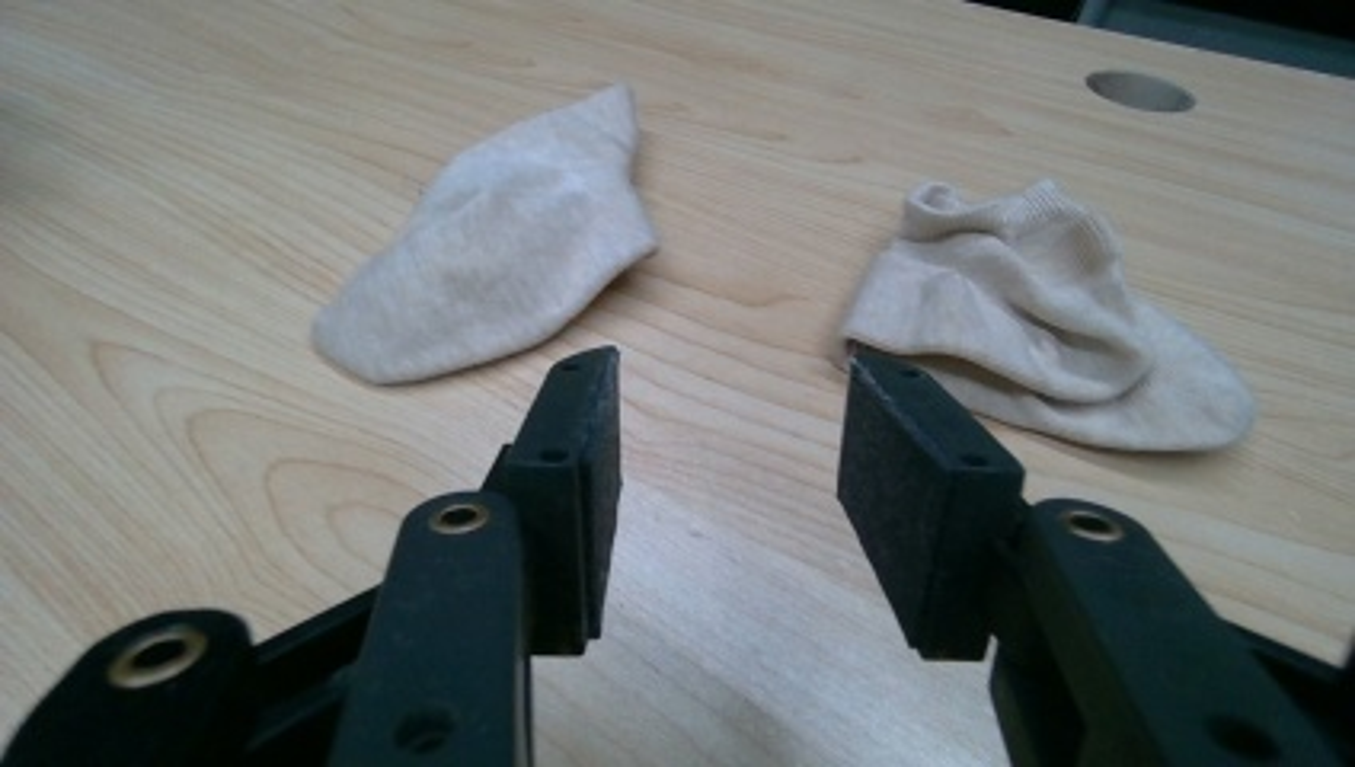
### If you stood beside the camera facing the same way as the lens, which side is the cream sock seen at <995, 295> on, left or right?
right

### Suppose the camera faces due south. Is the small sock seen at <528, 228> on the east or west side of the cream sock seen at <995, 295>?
east

